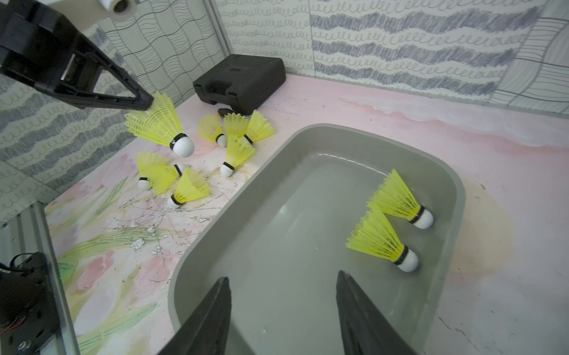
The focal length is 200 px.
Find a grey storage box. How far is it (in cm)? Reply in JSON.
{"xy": [191, 255], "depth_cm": 26.6}
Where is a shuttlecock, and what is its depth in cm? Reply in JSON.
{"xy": [159, 122], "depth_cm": 25.0}
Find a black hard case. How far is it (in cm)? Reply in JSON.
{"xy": [243, 80], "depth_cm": 53.8}
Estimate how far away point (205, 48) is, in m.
0.733
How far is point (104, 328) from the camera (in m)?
0.294
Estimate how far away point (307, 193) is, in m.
0.350
